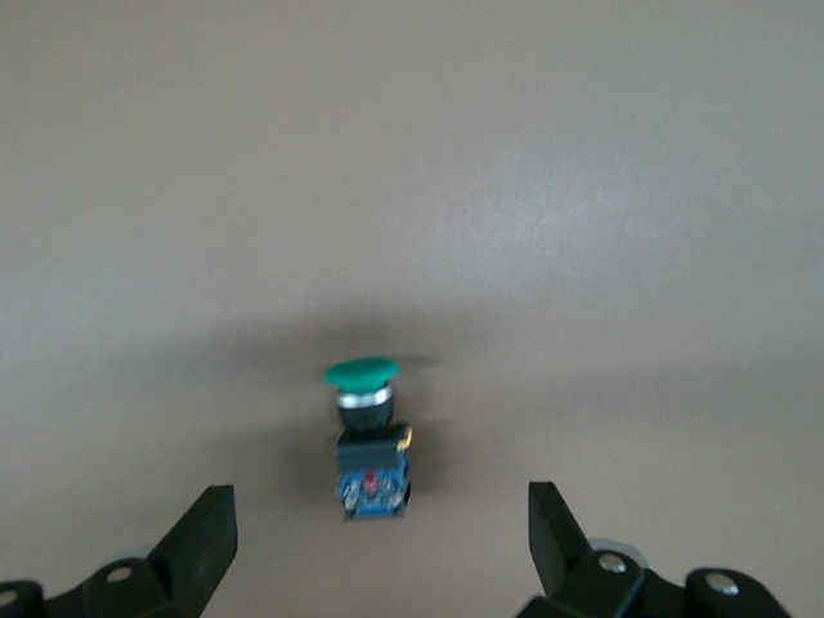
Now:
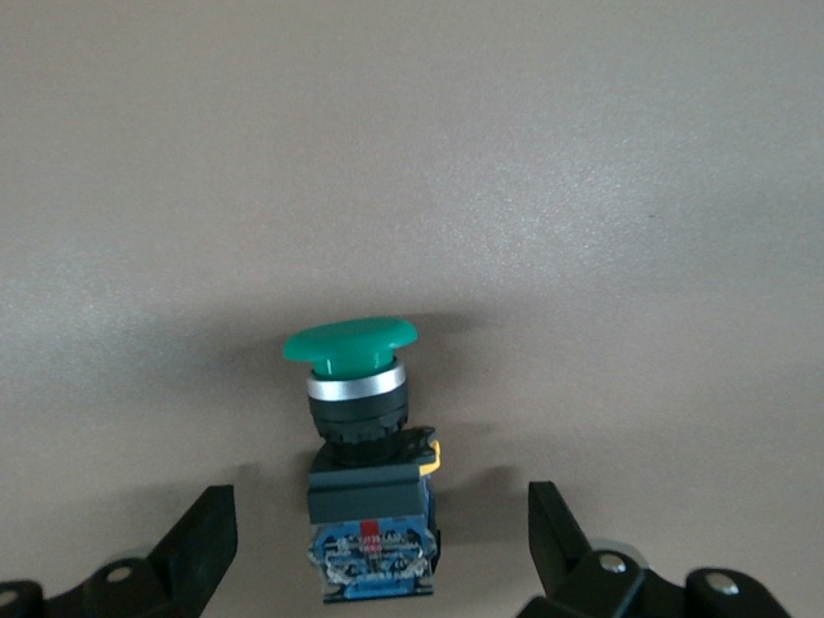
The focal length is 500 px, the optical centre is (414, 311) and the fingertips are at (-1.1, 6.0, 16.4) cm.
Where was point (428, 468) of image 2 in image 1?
[403, 445]
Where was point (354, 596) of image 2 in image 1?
[360, 517]
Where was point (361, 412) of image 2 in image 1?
[365, 414]
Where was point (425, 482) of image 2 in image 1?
[402, 452]
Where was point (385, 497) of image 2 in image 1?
[379, 460]
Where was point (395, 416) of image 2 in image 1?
[385, 416]
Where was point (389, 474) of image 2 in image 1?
[381, 447]
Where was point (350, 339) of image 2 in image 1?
[360, 373]
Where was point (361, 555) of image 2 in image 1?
[364, 493]
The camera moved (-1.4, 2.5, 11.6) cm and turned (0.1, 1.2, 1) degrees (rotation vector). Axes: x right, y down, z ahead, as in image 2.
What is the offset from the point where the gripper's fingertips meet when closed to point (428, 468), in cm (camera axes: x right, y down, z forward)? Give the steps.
Match in image 1: (403, 445)
Lens distortion: small
With the camera's turn undone = (403, 445) rotated by (-0.1, -1.2, -1) degrees = (395, 446)
Parallax in x = 395 - 428 = -33 px
Pixels from centre = 395 - 414 = -19 px
Depth = (focal length · move right - pixels from centre · move ahead) / parallax = (500 · (-1.4) - (-19) · 11.6) / (-33) = (-700 - (-220.4)) / (-33) = -479.6 / (-33) = 14.5 cm
Right of the camera = (x - centre x) · depth / focal length = (428 - 414) · 14.5 / 500 = 0.4 cm
Down from the camera = (y - centre y) · depth / focal length = (468 - 311) · 14.5 / 500 = 4.6 cm
Offset = (right, down, depth) - fingertips = (0.4, 4.6, 14.5) - (-1.1, 6.0, 16.4) = (1.5, -1.4, -1.9) cm
Between the fingers? maybe
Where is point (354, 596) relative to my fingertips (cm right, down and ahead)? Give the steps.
Match in image 1: (360, 517)
Lens distortion: small
With the camera's turn undone = (360, 517) rotated by (-0.1, -1.2, -1) degrees = (353, 520)
Parallax in y = 520 - 596 = -76 px
Pixels from centre = 520 - 311 = 209 px
Depth = (focal length · move down - pixels from centre · move ahead) / parallax = (500 · 2.5 - 209 · 11.6) / (-76) = (1250 - 2424.4) / (-76) = -1174.4 / (-76) = 15.5 cm
Right of the camera = (x - centre x) · depth / focal length = (354 - 414) · 15.5 / 500 = -1.9 cm
Down from the camera = (y - centre y) · depth / focal length = (596 - 311) · 15.5 / 500 = 8.8 cm
Offset = (right, down, depth) - fingertips = (-1.9, 8.8, 15.5) - (-1.1, 6.0, 16.4) = (-0.8, 2.8, -0.9) cm
Between the fingers? no
